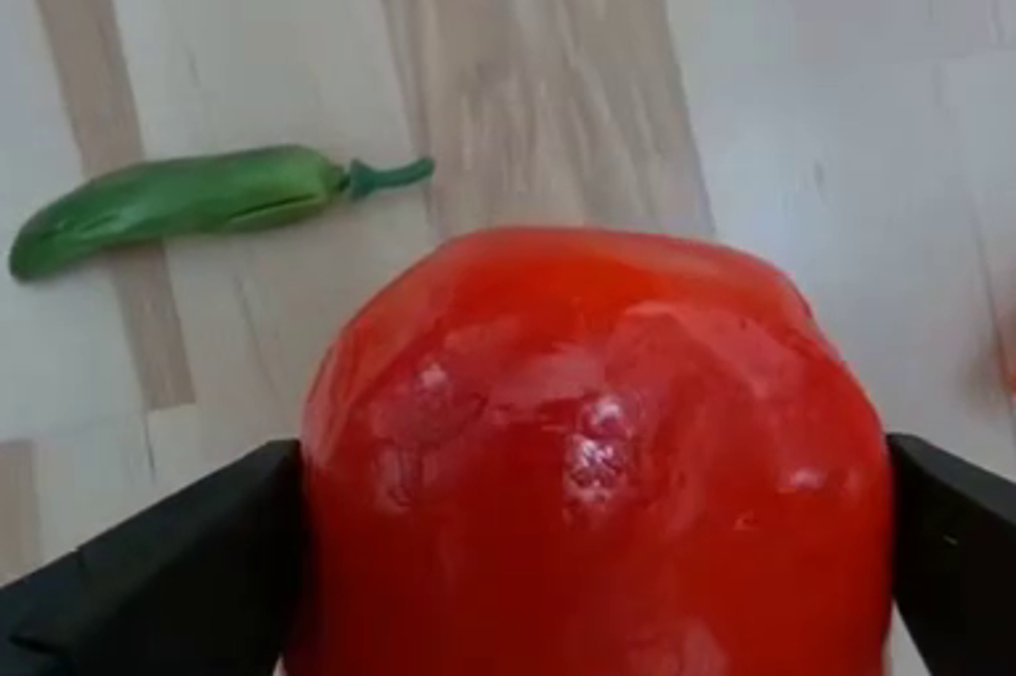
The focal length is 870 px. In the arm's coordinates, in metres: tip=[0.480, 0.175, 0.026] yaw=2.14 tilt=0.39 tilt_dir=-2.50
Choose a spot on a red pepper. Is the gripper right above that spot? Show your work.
Red pepper: at (595, 624)
Where the gripper would land: (592, 481)
Gap right in the picture ≈ -0.002 m
Gap up in the picture ≈ -0.008 m
Picture right, in the arm's axes = (cos(yaw), sin(yaw)) = (cos(2.14), sin(2.14)) = (-0.539, 0.842)
Picture up, in the arm's axes = (-sin(yaw), cos(yaw)) = (-0.842, -0.539)
Move = gap right × picture right + gap up × picture up = -0.002 × (-0.539, 0.842) + (-0.008) × (-0.842, -0.539) = (0.008, 0.003) m
Target = tip + move = (0.480, 0.175) + (0.008, 0.003) = (0.488, 0.178) m
Length of the move = √(0.008² + 0.003²) = 0.009 m
Lined up (within 0.02 m)? 0.009 < 0.02, so yes
